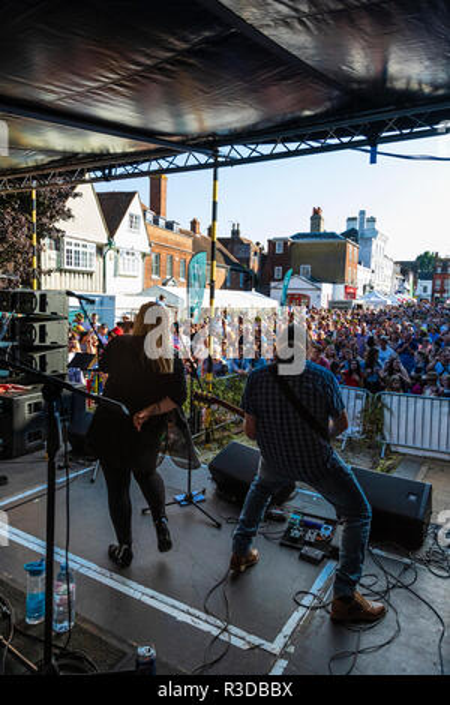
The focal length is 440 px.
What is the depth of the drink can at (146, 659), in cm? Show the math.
Opposite edges: (145, 645), (145, 673)
True size ~ 14.6 cm
Size in the image = 673 - 645 = 28 px
Depth = focal length * true size / size in the image = 440 * 14.6 / 28 = 229.4 cm
